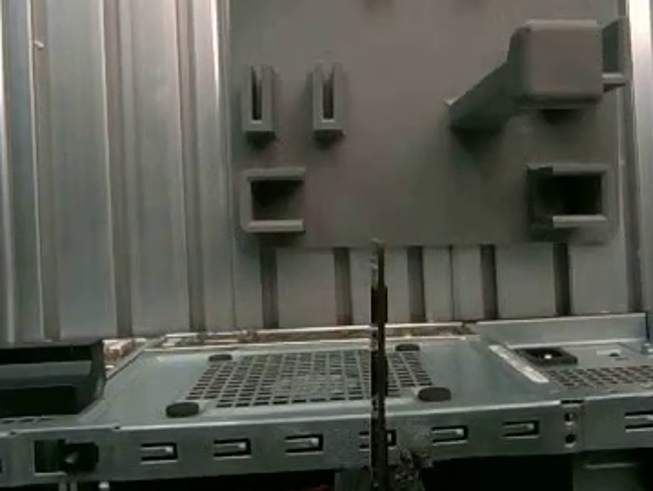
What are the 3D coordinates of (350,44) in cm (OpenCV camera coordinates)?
(1.3, -10.7, 37.7)

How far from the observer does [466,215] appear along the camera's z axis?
383 millimetres

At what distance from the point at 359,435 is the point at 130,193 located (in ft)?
0.718

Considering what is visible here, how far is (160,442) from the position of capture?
0.221 metres

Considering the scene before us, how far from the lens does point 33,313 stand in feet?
1.276

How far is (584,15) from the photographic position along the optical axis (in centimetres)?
37.6

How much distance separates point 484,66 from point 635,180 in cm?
10.3

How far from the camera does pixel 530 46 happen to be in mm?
243

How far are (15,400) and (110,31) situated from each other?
0.723ft

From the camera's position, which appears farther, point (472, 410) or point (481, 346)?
point (481, 346)

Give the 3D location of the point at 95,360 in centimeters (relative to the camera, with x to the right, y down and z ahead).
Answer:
(-8.2, 4.1, 25.8)

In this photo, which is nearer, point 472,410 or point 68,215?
point 472,410

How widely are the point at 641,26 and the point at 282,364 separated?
26.5 cm

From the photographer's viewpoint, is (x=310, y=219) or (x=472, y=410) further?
(x=310, y=219)

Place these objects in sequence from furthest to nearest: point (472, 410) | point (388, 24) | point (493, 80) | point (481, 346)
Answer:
point (388, 24), point (481, 346), point (493, 80), point (472, 410)

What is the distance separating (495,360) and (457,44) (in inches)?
6.92

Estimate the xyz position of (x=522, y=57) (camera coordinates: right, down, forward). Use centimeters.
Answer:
(6.8, -6.5, 24.5)

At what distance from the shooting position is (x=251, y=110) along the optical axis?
0.363m

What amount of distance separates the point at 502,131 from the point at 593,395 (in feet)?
0.624

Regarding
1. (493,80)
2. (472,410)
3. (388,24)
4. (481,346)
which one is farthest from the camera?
(388,24)

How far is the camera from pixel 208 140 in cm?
38.5

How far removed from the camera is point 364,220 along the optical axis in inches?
15.10

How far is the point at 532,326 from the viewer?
379mm
